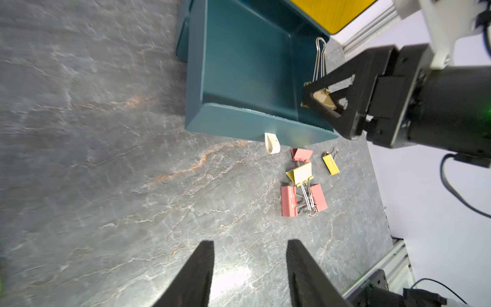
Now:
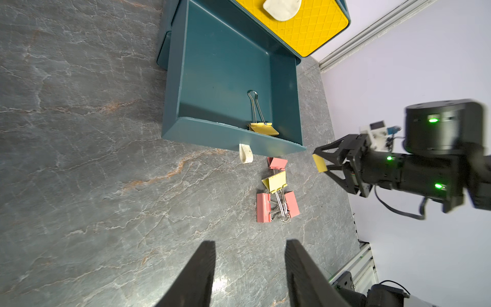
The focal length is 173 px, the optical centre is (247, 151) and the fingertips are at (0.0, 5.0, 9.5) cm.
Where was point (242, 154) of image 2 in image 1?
[268, 143]
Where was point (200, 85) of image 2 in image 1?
[221, 73]
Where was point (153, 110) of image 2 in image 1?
[174, 103]
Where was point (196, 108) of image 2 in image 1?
[218, 97]
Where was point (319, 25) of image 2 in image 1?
out of view
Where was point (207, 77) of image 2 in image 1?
[228, 64]
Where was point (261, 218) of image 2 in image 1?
[286, 212]
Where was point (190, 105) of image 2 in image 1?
[212, 94]
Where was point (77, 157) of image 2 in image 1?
[105, 152]
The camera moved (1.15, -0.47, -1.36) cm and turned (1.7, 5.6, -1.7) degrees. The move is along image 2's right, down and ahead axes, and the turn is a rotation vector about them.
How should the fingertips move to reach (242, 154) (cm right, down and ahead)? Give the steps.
Same point in image 1: (268, 143)
Lens distortion: small
Corrected for the turn = (268, 143) rotated by (-1.7, -5.6, 1.7) degrees = (251, 149)
Shift in x = 251 - 242 = 9 px, too small to triangulate
Estimated depth ≈ 21.7 cm
Right of the camera = (x - centre x) · depth / focal length = (242 - 247) · 21.7 / 173 = -0.6 cm
Down from the camera = (y - centre y) · depth / focal length = (154 - 151) · 21.7 / 173 = 0.4 cm
From the fingertips = (right, down, depth) - fingertips = (-0.6, 0.4, 21.7) - (0.0, 5.0, 9.5) = (-0.6, -4.6, 12.2) cm
Would closing now pinch that exact spot? no
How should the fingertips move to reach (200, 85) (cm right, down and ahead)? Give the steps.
Same point in image 1: (221, 73)
Lens distortion: small
Corrected for the turn = (221, 73) rotated by (-1.7, -5.6, 1.7) degrees = (206, 77)
Shift in y = 77 - 85 = -8 px, too small to triangulate
Estimated depth ≈ 23.6 cm
Right of the camera ≈ -6.4 cm
Down from the camera ≈ -8.4 cm
From the fingertips = (right, down, depth) - fingertips = (-6.4, -8.4, 23.6) - (0.0, 5.0, 9.5) = (-6.4, -13.4, 14.1) cm
Would closing now pinch that exact spot? no
